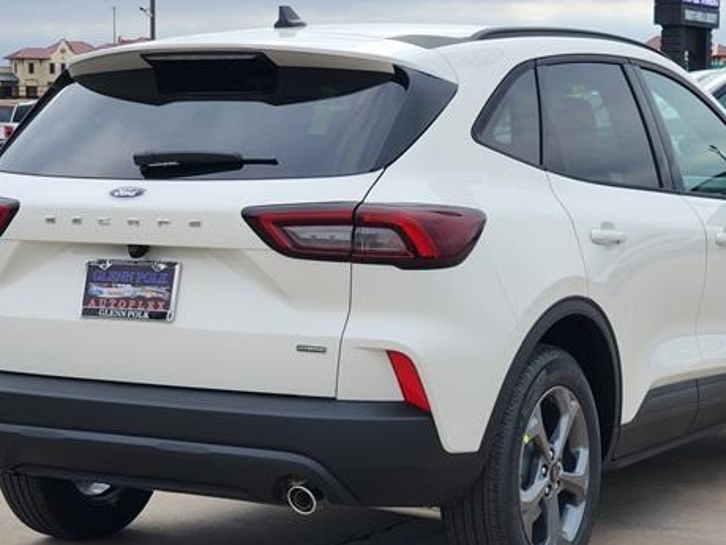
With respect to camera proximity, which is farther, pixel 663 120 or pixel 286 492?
pixel 663 120

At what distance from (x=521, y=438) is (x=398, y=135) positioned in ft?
3.12

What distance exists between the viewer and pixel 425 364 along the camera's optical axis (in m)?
4.38

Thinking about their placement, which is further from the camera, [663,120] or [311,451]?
[663,120]

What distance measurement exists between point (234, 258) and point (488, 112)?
948 mm

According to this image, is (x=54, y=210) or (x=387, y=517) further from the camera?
(x=387, y=517)

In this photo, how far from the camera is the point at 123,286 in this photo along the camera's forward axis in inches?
184

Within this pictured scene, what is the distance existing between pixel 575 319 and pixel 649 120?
1.14 metres

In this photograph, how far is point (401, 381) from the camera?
4389mm

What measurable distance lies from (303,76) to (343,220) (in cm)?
57

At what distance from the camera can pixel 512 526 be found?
471 cm

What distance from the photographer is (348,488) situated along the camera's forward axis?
175 inches

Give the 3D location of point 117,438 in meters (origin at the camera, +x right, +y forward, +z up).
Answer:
(-0.69, 4.61, -0.47)

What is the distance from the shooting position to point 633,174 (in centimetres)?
571

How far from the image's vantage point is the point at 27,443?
4.77 meters

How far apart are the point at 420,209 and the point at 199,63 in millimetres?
920

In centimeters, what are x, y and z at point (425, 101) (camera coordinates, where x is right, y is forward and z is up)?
(18, 471, 49)

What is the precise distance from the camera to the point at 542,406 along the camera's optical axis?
197 inches

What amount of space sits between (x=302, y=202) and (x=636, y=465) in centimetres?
318

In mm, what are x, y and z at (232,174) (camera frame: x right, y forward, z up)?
(-369, 4621, 277)

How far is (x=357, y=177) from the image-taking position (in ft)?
14.7
